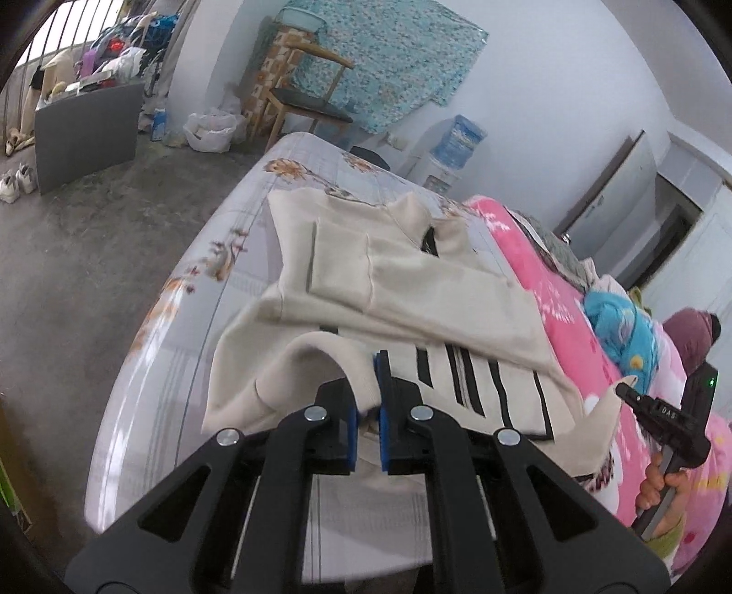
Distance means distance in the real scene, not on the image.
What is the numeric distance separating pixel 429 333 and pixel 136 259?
0.901 m

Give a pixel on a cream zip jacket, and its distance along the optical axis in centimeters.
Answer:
(412, 293), 33.4 centimeters

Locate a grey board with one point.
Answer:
(87, 133)

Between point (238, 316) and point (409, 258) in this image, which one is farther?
point (409, 258)

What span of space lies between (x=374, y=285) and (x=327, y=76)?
1.888 metres

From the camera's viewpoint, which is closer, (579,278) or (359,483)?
(359,483)

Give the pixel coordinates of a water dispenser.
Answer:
(453, 142)

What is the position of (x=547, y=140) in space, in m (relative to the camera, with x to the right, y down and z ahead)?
(1.493, -1.258, 1.738)

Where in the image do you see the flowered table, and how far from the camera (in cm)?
(192,283), 21.8 cm

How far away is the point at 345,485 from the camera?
0.162m

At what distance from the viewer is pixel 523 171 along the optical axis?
1.967 metres

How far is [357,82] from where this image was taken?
5.060 feet

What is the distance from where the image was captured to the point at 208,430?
14.9cm

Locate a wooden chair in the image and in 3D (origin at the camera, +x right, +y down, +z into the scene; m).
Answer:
(302, 96), at (-0.353, -1.050, 1.225)

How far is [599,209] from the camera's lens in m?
1.957

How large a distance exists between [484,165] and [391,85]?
3.132 feet

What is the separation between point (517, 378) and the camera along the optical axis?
1.146 ft

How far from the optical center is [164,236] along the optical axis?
0.784m

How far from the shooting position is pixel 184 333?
185mm

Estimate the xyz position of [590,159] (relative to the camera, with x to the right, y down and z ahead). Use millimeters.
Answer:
(2069, -1224, 1785)

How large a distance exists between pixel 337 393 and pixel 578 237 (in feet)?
10.102

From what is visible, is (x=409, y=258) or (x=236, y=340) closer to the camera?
(x=236, y=340)
